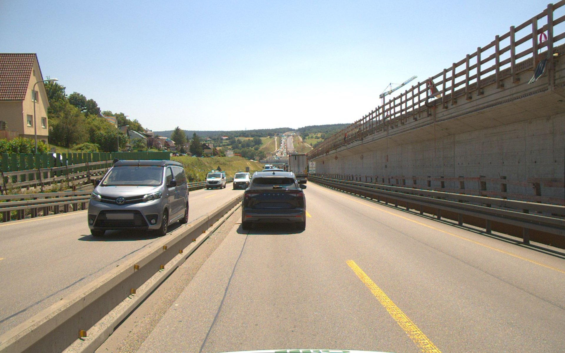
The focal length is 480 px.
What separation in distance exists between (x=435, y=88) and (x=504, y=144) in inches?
251

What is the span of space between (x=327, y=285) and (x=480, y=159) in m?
17.0

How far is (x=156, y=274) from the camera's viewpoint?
21.5ft

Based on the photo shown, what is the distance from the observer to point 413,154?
3176 cm

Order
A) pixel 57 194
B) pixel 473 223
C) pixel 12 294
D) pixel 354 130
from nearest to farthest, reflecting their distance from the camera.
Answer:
pixel 12 294 → pixel 473 223 → pixel 57 194 → pixel 354 130

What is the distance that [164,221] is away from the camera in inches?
507

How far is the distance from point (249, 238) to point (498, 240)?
602 centimetres

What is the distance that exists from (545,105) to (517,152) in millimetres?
3045

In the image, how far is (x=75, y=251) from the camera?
379 inches

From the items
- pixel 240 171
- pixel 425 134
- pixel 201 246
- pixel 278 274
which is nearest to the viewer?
pixel 278 274

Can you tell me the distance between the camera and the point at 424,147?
2919cm

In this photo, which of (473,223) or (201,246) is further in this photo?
(473,223)

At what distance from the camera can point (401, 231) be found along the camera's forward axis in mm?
12843

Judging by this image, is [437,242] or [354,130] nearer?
[437,242]

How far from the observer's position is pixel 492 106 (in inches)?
707

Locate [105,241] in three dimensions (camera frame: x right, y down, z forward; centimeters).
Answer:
(-430, 154, 1123)

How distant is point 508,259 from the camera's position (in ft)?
28.9

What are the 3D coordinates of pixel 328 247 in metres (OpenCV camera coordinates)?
(0.87, 1.49, 10.04)

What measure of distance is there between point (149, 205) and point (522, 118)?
13.6 metres

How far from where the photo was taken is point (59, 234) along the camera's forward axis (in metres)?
12.8

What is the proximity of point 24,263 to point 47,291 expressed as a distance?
2546mm

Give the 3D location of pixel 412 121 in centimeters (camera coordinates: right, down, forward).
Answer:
(741, -296, 2818)

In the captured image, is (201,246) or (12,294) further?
(201,246)
